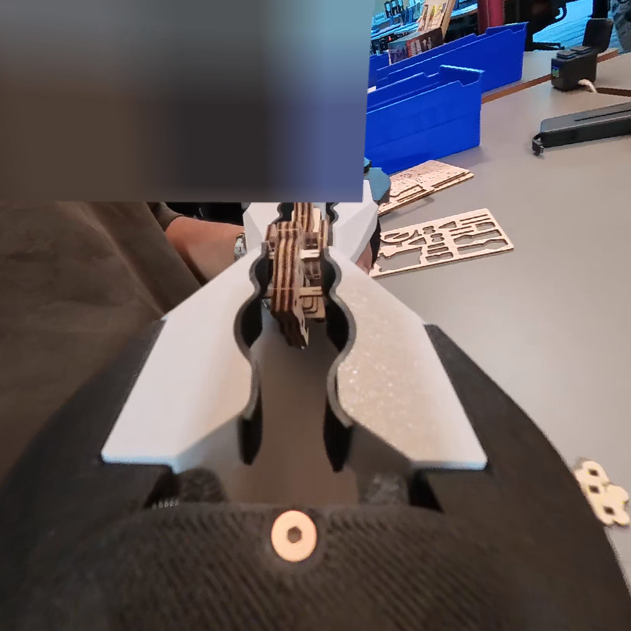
1. The point at (299, 289) or the point at (602, 476), farther from camera?
The point at (602, 476).
2. Checking: how far is the point at (501, 259) from my camera right now?
329 millimeters.
3. What depth does the camera see the point at (193, 462) at?
65 millimeters.
4. What is the depth value of the point at (126, 379)?
77 millimeters.
5. I'm wondering how far the point at (501, 259) is from the point at (355, 462).
304 millimeters.
6. Find the depth of the point at (530, 434).
72 millimeters.
7. The point at (355, 462) closer than 160 millimeters to the lens?
Yes.
